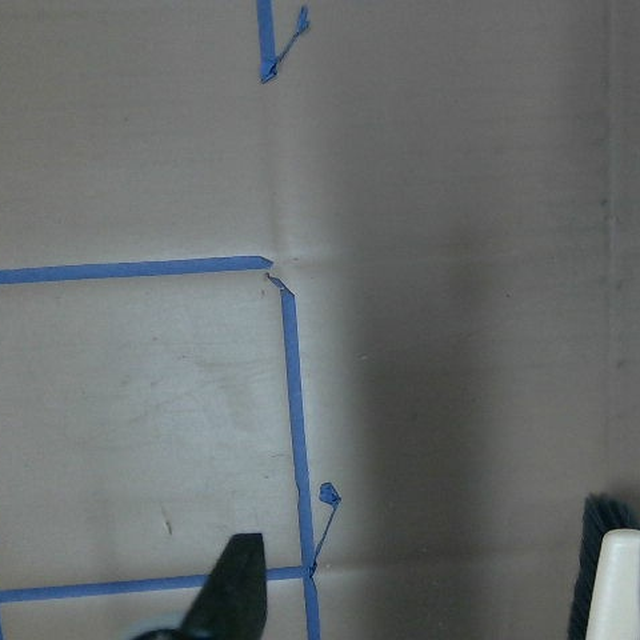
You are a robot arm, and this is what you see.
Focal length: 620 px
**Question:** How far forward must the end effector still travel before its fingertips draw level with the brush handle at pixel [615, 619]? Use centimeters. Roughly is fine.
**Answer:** 26

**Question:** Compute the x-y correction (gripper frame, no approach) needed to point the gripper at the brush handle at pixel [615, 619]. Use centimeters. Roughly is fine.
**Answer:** right 13; down 19

